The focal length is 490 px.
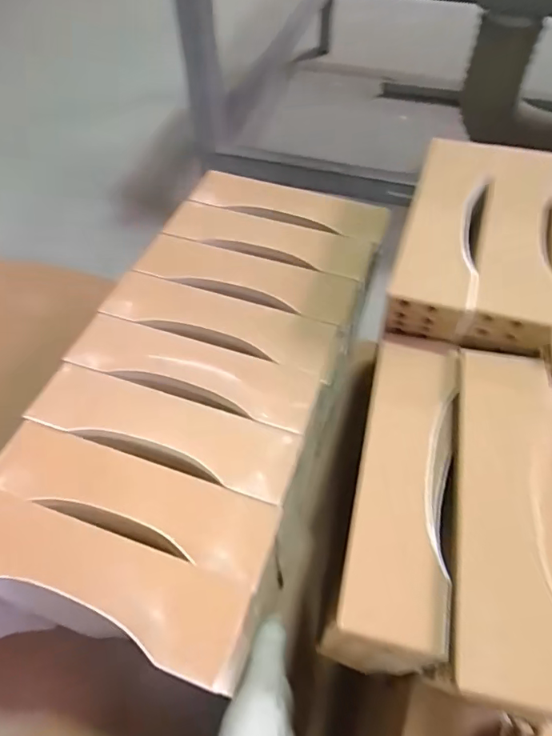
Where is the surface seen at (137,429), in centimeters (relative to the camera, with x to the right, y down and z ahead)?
(-9.9, 4.4, 35.1)

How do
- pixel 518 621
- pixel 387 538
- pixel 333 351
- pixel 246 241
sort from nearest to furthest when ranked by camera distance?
pixel 518 621
pixel 387 538
pixel 333 351
pixel 246 241

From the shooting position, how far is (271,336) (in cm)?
39.8

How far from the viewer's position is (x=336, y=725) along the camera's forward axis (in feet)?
1.499

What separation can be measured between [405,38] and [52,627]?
1.560 meters

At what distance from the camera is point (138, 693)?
1.528 ft

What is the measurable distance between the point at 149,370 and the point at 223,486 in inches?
4.50

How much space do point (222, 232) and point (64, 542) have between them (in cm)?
30.3

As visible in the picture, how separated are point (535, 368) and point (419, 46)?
1.356 meters

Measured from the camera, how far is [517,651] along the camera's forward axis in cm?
22.4

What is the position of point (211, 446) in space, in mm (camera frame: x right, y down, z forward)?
(-45, 55, 343)

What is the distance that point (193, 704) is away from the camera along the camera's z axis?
1.515 ft

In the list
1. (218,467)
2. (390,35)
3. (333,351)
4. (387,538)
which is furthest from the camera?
(390,35)

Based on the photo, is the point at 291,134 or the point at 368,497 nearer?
the point at 368,497

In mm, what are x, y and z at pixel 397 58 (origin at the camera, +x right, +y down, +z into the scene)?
(339, -866, 1371)

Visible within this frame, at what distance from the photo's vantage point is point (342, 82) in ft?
4.557

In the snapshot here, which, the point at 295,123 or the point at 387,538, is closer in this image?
the point at 387,538

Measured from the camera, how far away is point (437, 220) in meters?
0.366

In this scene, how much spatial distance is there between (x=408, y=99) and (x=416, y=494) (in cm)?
132.6

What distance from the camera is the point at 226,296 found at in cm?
42.6

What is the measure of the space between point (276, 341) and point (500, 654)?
250 mm

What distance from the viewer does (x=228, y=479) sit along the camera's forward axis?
1.082 ft

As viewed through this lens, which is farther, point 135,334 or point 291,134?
point 291,134
